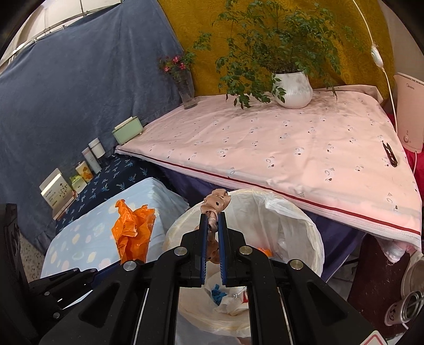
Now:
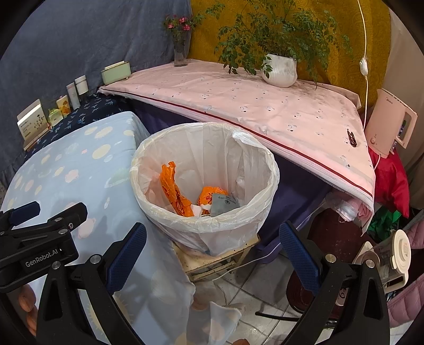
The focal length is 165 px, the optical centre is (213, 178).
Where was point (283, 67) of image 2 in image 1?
[296, 85]
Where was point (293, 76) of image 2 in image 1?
[309, 92]
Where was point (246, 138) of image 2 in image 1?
[281, 207]
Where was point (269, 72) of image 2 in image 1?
[283, 96]
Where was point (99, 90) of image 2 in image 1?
[116, 151]
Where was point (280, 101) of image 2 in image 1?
[306, 133]
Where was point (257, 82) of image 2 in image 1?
[274, 110]
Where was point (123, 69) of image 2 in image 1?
[133, 126]
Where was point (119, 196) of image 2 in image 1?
hidden
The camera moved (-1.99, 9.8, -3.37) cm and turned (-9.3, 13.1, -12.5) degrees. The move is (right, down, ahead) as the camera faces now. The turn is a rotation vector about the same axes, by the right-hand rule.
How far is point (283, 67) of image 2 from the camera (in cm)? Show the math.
Match in image 1: (296, 85)
Lens distortion: too large to triangulate
Estimated depth ≈ 48.2 cm
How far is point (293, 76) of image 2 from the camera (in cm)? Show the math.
Match in image 1: (309, 92)
Lens distortion: too large to triangulate
Estimated depth ≈ 50.7 cm
